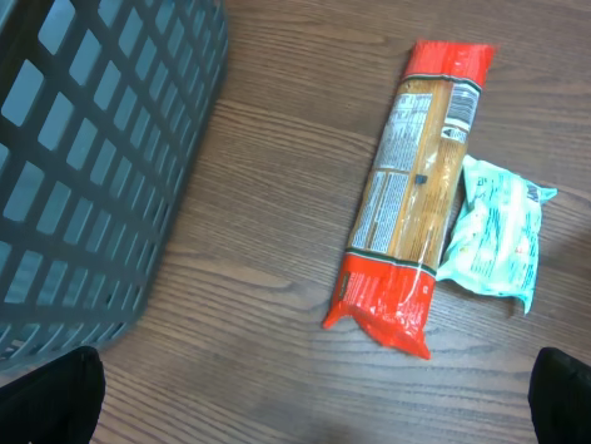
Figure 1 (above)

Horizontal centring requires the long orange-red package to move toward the left.
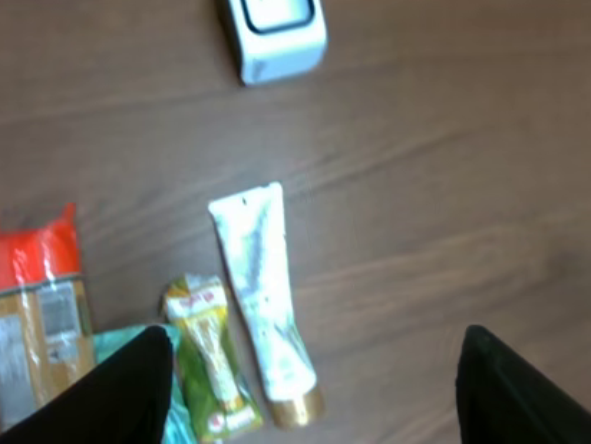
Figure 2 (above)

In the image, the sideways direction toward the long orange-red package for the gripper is left.
